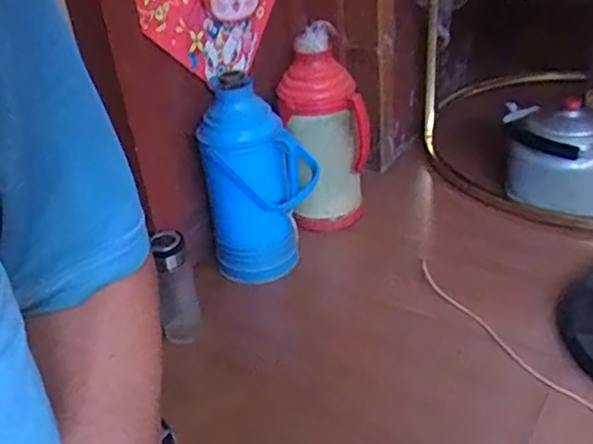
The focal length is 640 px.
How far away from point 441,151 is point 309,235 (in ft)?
1.254

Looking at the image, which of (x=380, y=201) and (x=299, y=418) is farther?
(x=380, y=201)

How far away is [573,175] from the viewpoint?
1205 millimetres

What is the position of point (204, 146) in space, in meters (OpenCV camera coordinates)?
(-0.152, -0.123, 1.043)

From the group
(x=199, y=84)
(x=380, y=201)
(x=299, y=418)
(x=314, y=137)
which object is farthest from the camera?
(x=380, y=201)

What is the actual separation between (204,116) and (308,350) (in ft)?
1.350

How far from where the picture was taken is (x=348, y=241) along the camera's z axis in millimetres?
1251

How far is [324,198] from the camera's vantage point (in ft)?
3.953

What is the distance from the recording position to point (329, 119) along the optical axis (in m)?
1.144

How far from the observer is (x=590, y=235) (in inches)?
47.93

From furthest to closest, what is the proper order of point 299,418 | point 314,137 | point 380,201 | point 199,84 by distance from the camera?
1. point 380,201
2. point 314,137
3. point 199,84
4. point 299,418

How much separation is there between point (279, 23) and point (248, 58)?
0.358ft

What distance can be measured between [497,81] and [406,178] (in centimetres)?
83.2

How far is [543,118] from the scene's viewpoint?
1.336 meters

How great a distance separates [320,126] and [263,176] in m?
0.160

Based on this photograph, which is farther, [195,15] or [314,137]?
[314,137]

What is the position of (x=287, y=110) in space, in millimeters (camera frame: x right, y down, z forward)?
(-17, -205, 1162)

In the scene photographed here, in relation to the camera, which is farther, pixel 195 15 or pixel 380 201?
pixel 380 201

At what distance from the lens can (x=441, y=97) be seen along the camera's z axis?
5.139 feet

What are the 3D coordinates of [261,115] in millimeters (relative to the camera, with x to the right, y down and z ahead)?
(-56, -174, 1033)

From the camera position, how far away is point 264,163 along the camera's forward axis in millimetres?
1048

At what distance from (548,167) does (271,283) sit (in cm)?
57.6

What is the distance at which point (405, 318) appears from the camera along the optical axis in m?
1.104
